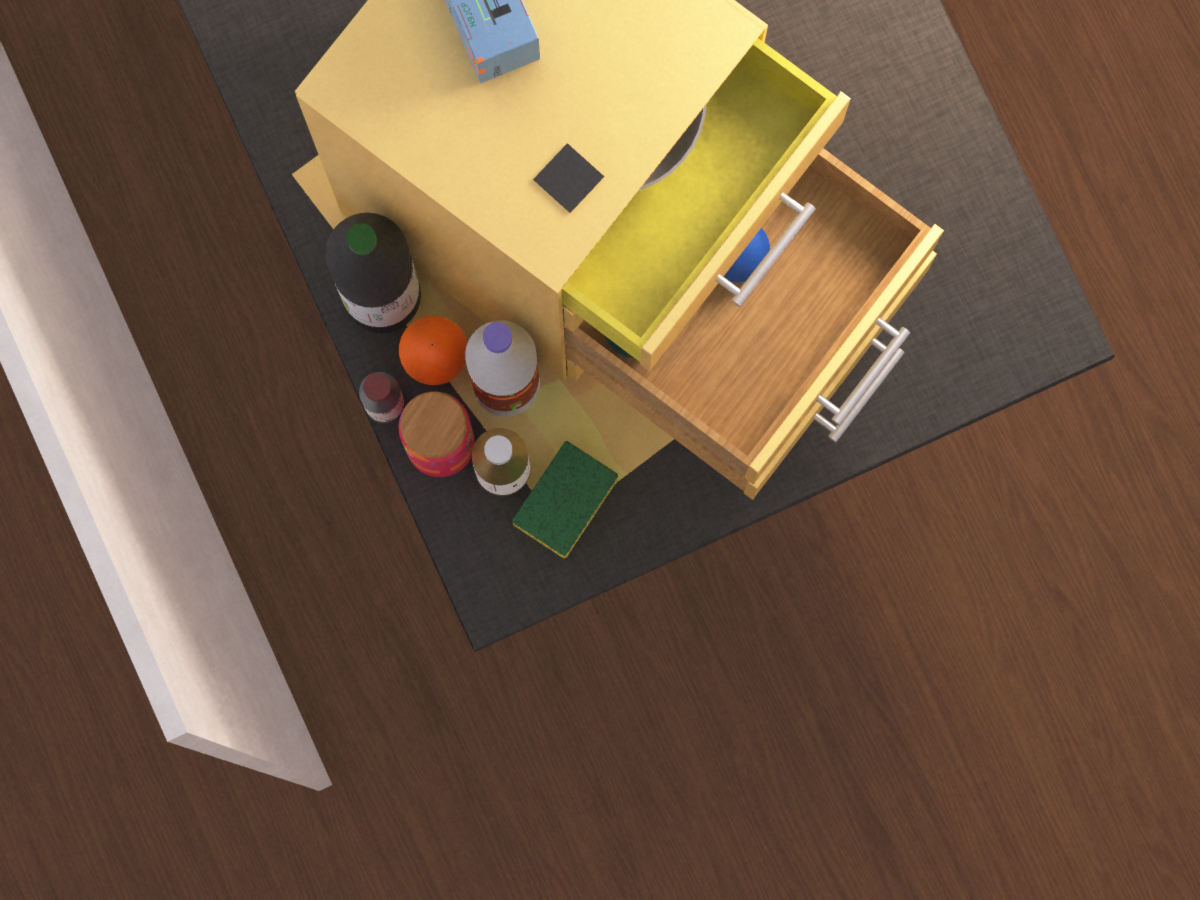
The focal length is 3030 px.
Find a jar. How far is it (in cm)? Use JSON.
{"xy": [436, 434], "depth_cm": 327.4}
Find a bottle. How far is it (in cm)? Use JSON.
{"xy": [503, 368], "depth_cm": 320.3}
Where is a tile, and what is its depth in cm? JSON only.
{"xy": [568, 178], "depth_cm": 292.7}
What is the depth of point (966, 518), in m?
4.34
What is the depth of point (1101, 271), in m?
4.39
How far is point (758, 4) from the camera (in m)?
3.49
